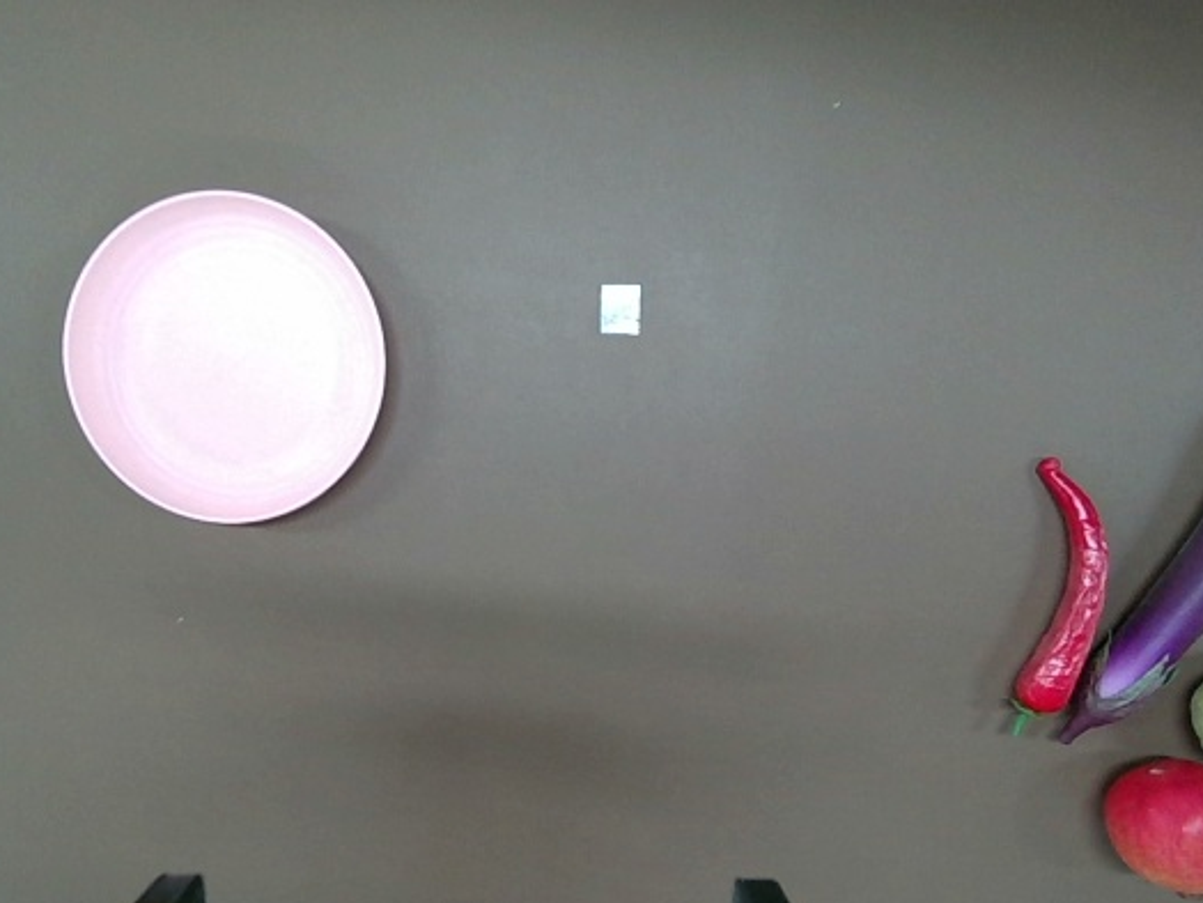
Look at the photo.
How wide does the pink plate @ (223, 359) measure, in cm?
roughly 20.1 cm
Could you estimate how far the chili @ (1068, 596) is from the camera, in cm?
Maybe 55.1 cm.
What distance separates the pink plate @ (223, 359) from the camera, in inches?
Depth: 22.1 in.
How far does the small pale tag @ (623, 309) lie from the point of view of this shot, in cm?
55.2 cm.
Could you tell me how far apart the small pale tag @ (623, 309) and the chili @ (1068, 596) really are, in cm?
Best guess: 33.0 cm.
